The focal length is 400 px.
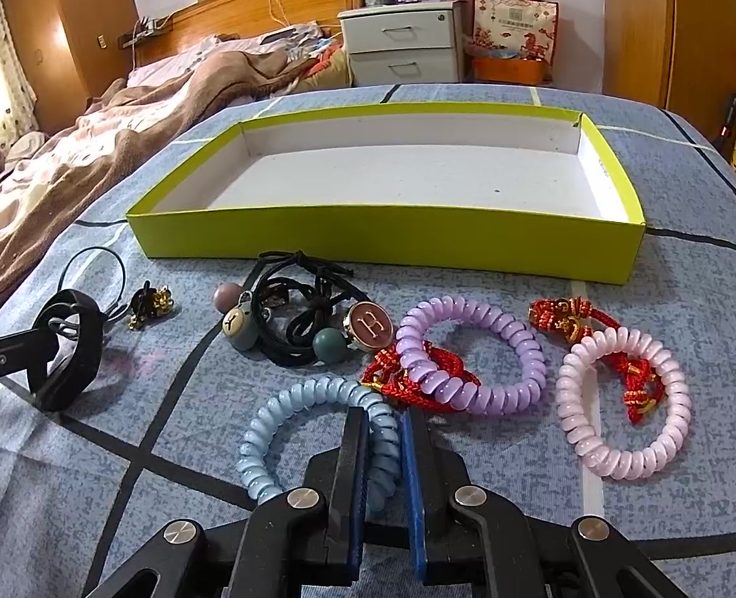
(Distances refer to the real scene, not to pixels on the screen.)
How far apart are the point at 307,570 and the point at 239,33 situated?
217.2cm

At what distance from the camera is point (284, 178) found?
0.273 meters

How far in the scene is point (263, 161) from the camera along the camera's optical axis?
30.8 cm

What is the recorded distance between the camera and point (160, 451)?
0.415 ft

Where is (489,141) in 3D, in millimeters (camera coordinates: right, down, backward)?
(87, -115, -265)

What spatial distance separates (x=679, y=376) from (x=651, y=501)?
45 mm

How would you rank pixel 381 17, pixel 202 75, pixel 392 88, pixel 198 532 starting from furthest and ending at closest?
pixel 381 17
pixel 202 75
pixel 392 88
pixel 198 532

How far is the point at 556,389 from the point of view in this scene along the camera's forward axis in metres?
0.121

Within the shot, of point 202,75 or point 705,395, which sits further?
point 202,75

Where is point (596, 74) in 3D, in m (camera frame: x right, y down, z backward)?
(0.998, -1.017, -1.353)

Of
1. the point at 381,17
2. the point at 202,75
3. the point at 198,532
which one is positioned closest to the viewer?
the point at 198,532

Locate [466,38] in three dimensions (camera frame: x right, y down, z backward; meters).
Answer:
(0.379, -1.045, -1.308)

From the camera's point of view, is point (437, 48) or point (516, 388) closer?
point (516, 388)

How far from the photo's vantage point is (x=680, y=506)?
82mm

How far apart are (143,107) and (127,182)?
1.141 metres

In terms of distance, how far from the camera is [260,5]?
1.484 m

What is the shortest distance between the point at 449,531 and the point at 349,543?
1.9cm

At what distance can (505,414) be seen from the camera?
0.121 meters

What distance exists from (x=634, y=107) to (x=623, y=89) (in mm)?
1074

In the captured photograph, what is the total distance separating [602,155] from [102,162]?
0.884 m

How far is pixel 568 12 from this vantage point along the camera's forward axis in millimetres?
1209

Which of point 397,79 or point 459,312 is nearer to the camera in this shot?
point 459,312

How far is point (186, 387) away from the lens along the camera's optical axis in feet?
0.485
